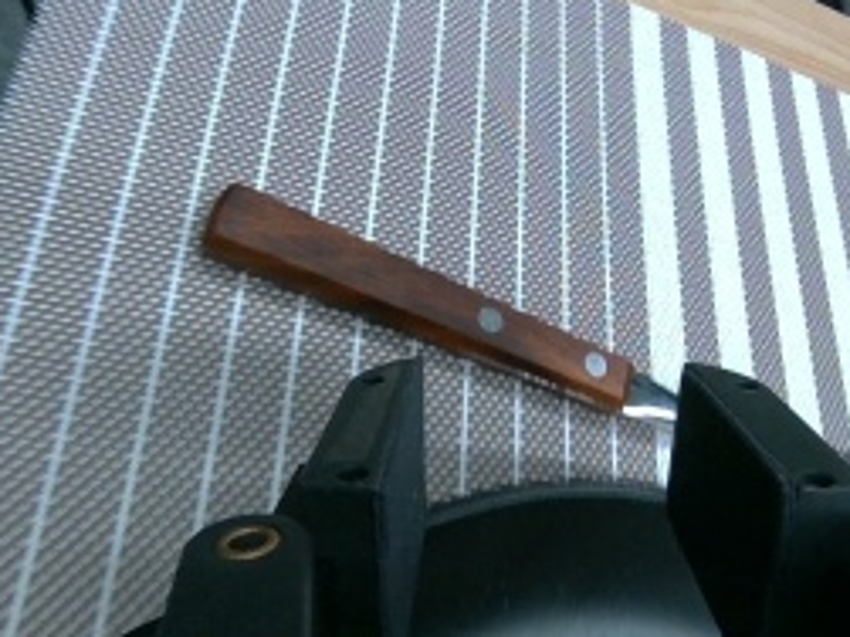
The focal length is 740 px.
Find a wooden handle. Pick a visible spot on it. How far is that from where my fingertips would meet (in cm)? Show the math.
Where the fingertips would meet: pixel (546, 449), depth ~ 11.4 cm
Wooden handle: pixel (265, 238), depth ~ 15.0 cm
Forward = object depth - fingertip depth = 15.0 - 11.4 = 3.6 cm
Right of the fingertips ~ -5.4 cm
Down from the fingertips ~ -4.0 cm
Straight-line distance = sqrt(forward**2 + right**2 + down**2) = sqrt(3.6**2 + (-5.4)**2 + (-4.0)**2) = 7.6 cm
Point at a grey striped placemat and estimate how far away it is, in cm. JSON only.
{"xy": [587, 157], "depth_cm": 20.8}
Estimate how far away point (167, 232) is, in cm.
15.4
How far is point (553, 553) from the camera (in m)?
0.139
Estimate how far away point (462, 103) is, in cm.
19.7
